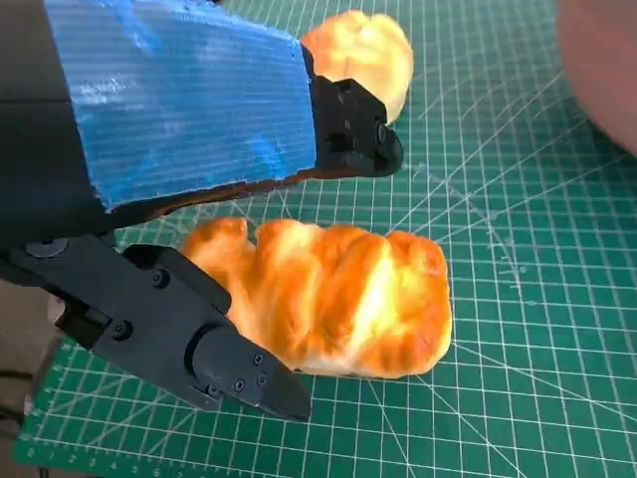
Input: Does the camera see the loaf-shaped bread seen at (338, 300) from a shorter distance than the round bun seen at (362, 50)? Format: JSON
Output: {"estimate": true}
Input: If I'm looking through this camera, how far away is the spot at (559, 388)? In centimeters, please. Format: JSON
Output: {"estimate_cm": 15.0}
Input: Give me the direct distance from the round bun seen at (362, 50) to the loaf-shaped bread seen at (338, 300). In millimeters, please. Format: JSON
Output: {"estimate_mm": 141}
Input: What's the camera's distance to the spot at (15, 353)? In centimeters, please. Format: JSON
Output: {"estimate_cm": 18.9}
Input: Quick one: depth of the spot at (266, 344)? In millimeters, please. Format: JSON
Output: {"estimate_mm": 141}
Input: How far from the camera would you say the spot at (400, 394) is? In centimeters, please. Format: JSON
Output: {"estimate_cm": 15.6}
